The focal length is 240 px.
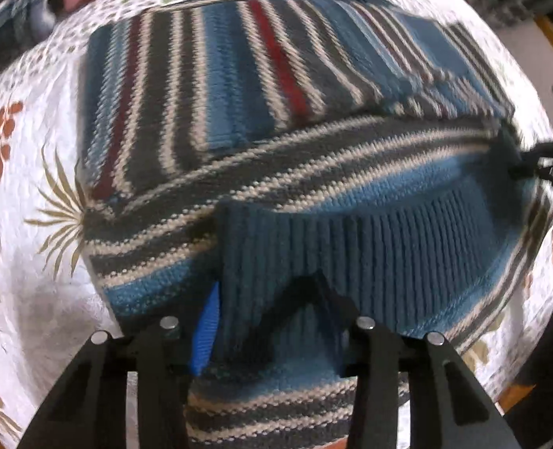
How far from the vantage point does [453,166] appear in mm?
167

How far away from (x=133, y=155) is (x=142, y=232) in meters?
0.045

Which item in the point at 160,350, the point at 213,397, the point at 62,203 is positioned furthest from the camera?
the point at 62,203

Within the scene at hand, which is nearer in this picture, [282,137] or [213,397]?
[213,397]

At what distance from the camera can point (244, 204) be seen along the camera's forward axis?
13.0 cm

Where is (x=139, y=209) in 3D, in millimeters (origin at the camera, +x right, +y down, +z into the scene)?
(-78, -8, 122)

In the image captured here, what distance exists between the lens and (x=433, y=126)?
169 mm

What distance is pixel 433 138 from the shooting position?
0.166m

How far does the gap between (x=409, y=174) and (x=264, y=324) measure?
13.9 cm

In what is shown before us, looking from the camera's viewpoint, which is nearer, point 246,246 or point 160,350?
point 160,350

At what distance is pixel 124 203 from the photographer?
0.117 m

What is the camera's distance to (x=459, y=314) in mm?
136

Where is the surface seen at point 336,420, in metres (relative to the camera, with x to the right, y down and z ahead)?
(0.037, 0.116, 0.105)

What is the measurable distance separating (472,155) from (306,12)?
209mm

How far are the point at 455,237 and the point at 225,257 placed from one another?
6.30 inches

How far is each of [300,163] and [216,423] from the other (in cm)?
15.9

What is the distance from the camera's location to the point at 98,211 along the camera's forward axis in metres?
0.111

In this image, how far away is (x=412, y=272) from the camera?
13.5 centimetres

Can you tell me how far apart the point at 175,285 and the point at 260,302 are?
0.047 meters

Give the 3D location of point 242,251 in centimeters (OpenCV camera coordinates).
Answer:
(-1.8, 1.4, 12.5)

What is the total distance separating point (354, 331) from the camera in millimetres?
78

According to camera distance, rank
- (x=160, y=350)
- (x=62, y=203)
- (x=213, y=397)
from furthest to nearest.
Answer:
1. (x=62, y=203)
2. (x=213, y=397)
3. (x=160, y=350)
